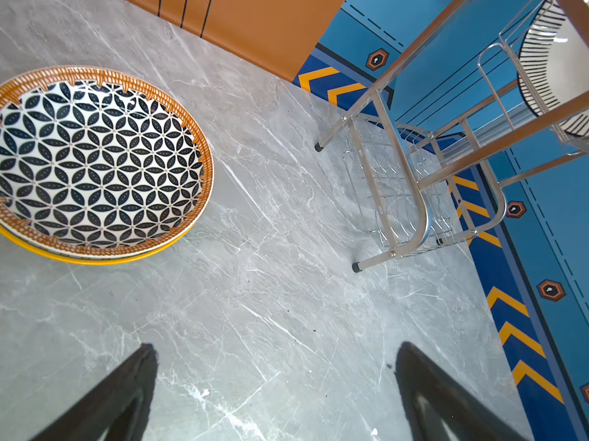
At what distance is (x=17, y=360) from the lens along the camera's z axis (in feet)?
0.621

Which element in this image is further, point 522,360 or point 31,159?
point 522,360

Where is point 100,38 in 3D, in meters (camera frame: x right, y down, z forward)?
(-0.268, -0.235, 0.319)

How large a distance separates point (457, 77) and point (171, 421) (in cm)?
78.8

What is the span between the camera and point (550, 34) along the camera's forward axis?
0.991ft

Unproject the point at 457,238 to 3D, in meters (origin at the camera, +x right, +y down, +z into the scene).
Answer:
(0.363, 0.038, 0.579)

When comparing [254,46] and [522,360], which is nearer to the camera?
[254,46]

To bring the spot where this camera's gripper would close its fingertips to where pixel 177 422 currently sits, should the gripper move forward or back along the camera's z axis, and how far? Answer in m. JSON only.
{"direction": "forward", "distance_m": 0.139}

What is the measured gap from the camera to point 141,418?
80 millimetres

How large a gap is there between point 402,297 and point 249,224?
0.327 metres

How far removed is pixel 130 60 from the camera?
13.17 inches

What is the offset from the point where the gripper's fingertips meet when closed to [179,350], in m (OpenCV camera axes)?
(-0.116, 0.080, 0.160)

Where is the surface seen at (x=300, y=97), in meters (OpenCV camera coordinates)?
(0.011, -0.247, 0.527)

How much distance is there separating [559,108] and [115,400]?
1.118 ft

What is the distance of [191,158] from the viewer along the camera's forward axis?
12.04 inches

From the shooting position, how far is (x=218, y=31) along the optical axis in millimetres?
445

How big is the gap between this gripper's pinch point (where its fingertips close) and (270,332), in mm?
238

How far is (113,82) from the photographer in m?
0.271

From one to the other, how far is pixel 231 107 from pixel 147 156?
174 millimetres

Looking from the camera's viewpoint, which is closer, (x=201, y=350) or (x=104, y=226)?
(x=104, y=226)

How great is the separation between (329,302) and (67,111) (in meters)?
0.398

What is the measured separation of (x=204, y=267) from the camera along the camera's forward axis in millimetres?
298

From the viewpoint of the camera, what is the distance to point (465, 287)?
2.069 feet

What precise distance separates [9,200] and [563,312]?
96.9 cm

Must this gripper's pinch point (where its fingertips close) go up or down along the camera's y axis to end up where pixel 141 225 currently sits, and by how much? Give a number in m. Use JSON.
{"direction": "up", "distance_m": 0.044}

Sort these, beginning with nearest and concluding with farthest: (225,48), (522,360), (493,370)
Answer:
(225,48), (493,370), (522,360)

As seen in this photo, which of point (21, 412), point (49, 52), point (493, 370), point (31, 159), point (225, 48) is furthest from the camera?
point (493, 370)
